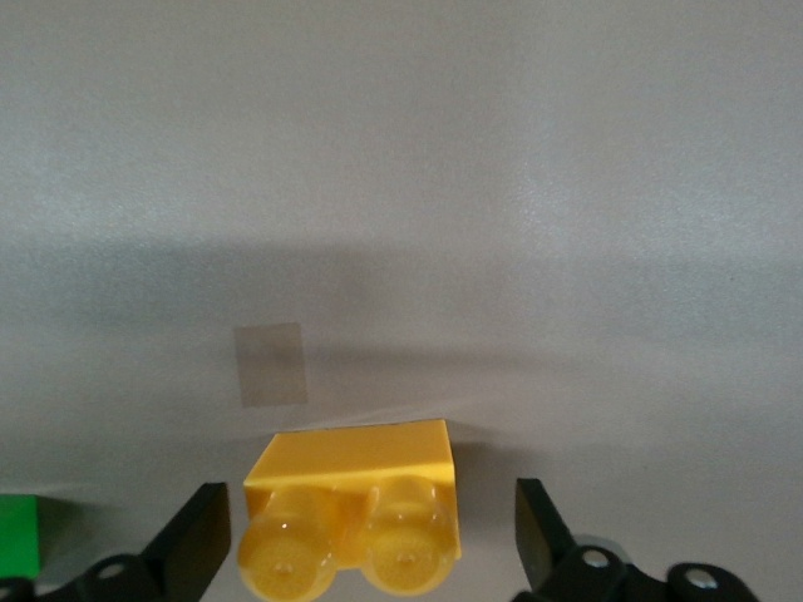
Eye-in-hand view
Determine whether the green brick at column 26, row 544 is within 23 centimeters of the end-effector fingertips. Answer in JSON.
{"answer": true}
